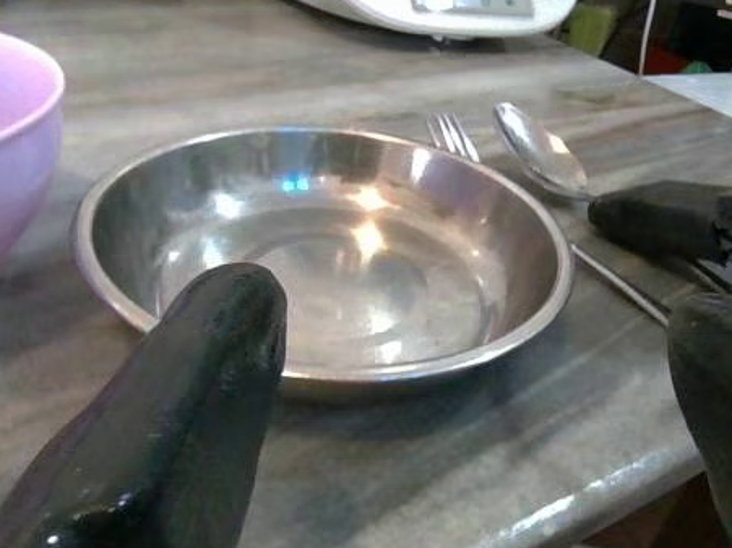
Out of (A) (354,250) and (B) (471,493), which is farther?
(A) (354,250)

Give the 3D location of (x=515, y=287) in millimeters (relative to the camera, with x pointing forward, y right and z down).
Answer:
(235, 55, 5)

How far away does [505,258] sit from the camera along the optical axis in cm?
24.9

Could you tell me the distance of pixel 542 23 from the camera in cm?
56.5

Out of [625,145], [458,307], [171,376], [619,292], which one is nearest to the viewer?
[171,376]

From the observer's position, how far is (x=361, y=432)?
0.188 m

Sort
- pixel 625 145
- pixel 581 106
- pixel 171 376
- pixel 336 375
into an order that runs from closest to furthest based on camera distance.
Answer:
pixel 171 376 < pixel 336 375 < pixel 625 145 < pixel 581 106

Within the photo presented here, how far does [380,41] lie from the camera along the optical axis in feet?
1.782

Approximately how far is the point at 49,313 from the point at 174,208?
0.055 metres

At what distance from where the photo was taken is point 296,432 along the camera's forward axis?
0.186 meters

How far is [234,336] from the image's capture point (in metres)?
0.081

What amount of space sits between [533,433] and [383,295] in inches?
3.02

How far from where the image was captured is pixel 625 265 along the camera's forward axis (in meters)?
0.281

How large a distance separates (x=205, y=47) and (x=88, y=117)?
15.1cm

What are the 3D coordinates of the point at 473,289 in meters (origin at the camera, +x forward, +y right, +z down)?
(0.244, 0.041, 0.006)

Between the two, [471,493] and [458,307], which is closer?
[471,493]

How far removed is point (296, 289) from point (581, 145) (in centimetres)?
24.8

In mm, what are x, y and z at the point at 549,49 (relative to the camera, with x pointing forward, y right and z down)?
(604, 175, -215)

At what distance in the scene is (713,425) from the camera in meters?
0.084

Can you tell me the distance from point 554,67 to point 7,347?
0.486m

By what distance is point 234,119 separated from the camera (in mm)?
366

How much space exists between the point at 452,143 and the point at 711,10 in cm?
58.8

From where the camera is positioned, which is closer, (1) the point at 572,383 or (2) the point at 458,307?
(1) the point at 572,383
